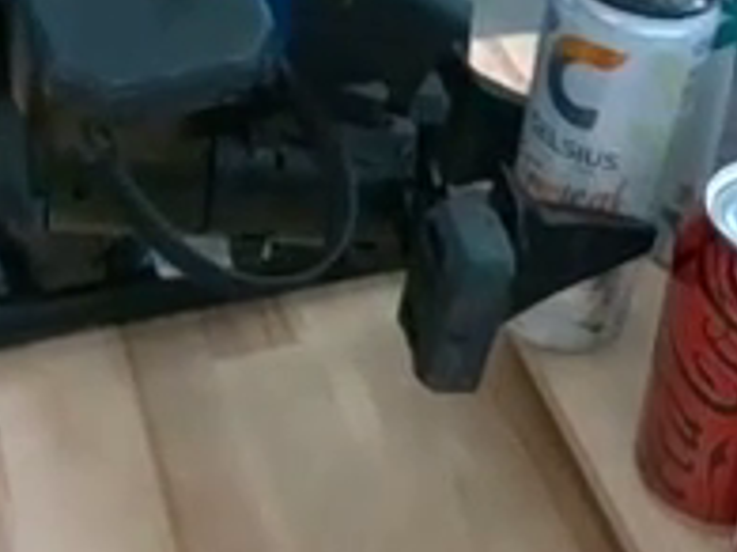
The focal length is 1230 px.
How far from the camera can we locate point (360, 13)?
0.391 m

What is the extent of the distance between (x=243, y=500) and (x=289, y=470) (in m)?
0.023

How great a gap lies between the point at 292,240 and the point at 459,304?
0.257 ft

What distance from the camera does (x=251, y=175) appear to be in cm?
40.5

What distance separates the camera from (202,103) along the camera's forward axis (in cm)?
33.6

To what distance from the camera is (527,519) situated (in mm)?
486

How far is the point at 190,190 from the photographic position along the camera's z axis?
0.404 m

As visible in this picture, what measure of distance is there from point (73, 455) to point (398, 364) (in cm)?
13.9

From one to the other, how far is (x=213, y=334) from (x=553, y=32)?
23.1cm

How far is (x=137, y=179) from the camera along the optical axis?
1.302ft

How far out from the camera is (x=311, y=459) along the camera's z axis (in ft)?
1.688

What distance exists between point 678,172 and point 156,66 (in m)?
0.191

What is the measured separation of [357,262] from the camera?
596mm

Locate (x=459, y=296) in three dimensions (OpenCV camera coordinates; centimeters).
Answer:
(2.8, 0.6, 36.9)

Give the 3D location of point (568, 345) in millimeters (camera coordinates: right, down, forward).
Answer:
(81, 28, 492)

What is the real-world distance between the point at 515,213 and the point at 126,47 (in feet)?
0.418

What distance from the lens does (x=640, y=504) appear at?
433 millimetres

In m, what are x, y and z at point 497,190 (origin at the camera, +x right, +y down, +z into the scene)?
(0.042, -0.027, 0.394)
